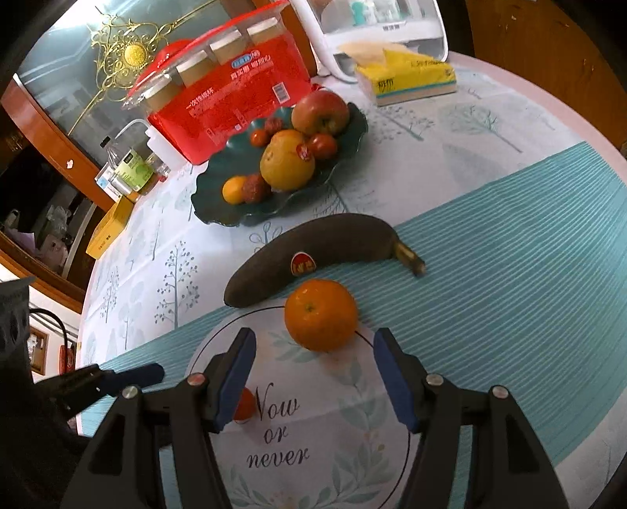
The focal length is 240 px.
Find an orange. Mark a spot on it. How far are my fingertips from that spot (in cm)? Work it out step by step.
Where the fingertips would meet: at (316, 335), depth ≈ 12.9 cm
Orange: at (320, 313), depth ≈ 13.3 cm
Ahead = object depth − fingertip depth = 13.3 − 12.9 = 0.4 cm
Right of the fingertips ≈ 0.3 cm
Down from the fingertips ≈ -1.2 cm
Total distance = √(ahead² + right² + down²) = √(0.4² + 0.3² + (-1.2)²) = 1.3 cm
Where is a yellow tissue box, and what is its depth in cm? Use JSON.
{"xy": [412, 78], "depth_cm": 22.9}
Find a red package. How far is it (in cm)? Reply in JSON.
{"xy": [234, 102], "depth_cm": 32.0}
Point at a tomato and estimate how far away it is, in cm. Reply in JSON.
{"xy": [246, 407], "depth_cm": 14.2}
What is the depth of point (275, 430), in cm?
14.0
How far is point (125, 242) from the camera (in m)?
0.401
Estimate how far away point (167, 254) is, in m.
0.290
